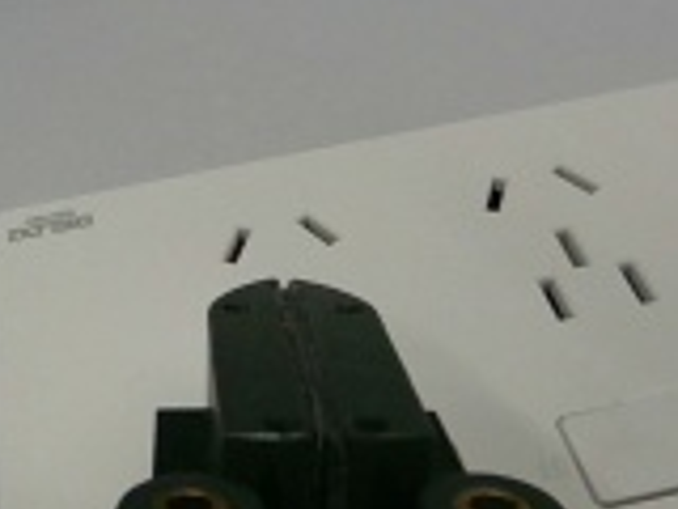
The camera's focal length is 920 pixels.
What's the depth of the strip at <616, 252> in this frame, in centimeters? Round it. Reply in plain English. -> From where the picture was taken, the strip at <616, 252> is about 15 centimeters away.
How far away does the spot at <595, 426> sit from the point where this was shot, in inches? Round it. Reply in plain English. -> The spot at <595, 426> sits 5 inches from the camera.
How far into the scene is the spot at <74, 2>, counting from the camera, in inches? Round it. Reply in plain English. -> The distance from the camera to the spot at <74, 2> is 10 inches.
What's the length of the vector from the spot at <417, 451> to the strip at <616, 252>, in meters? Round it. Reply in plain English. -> The strip at <616, 252> lies at a distance from the spot at <417, 451> of about 0.08 meters.
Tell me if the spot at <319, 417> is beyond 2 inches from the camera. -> Yep.
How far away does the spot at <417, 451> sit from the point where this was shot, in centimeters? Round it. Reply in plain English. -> From the lens, the spot at <417, 451> is about 8 centimeters away.
